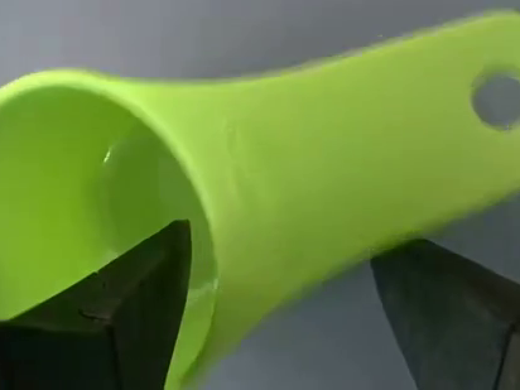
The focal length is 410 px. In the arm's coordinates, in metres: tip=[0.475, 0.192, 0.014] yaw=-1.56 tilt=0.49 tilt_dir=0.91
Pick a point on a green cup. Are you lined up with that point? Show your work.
Green cup: pixel (254, 176)
Going straight down, the gripper lands at: (282, 237)
Error right in the image ~ 0.007 m (as if seen from straight overhead; perspective puts the point's pixel left of the landing spot)
Error up in the image ~ 0.020 m
Image right, in the arm's axes = (cos(yaw), sin(yaw)) = (cos(-1.56), sin(-1.56)) = (0.011, -1.000)
Image up, in the arm's axes = (-sin(yaw), cos(yaw)) = (1.000, 0.011)
Move = error right * image right + error up * image up = 0.007 * (0.011, -1.000) + 0.020 * (1.000, 0.011) = (0.020, -0.007) m
New position = tip + move = (0.475, 0.192) + (0.020, -0.007) = (0.495, 0.185) m
Distance to move = sqrt(0.020**2 + (-0.007)**2) = 0.021 m
Lined up (within 0.02 m)? 0.021 >= 0.02, so no
